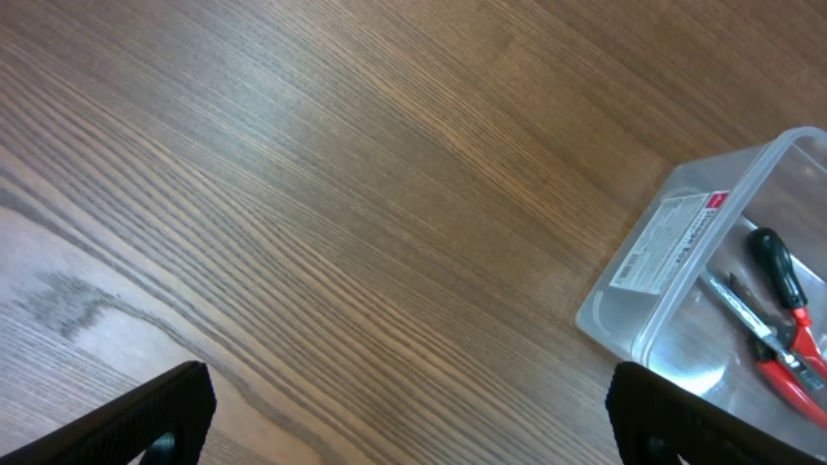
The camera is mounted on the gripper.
1. In the approach direction, what's the distance between the fingertips and the label? Use metres. Digits only.
0.188
2. Hey, is the container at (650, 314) within 0.1 m of your fingertips right now? Yes or no?
No
3. Left or right of the claw is the label?
right
